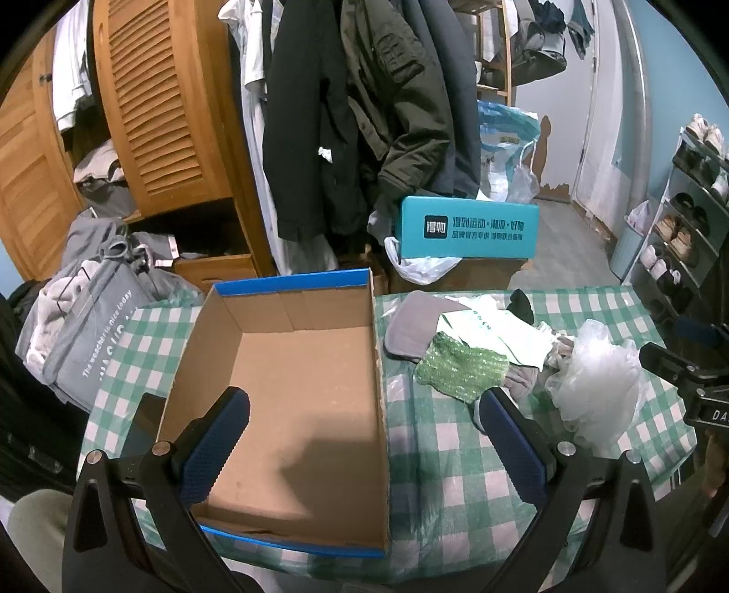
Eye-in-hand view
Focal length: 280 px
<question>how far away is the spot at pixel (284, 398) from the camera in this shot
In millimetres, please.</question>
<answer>349 millimetres</answer>
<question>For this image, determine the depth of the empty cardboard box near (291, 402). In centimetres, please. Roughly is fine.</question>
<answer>34 centimetres</answer>
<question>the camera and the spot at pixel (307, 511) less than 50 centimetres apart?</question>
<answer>Yes</answer>
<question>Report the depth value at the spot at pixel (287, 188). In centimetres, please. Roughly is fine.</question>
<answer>56 centimetres</answer>
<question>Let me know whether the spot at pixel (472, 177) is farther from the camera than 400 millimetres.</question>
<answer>Yes</answer>
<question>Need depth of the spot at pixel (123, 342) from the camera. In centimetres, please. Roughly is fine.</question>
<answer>41 centimetres</answer>
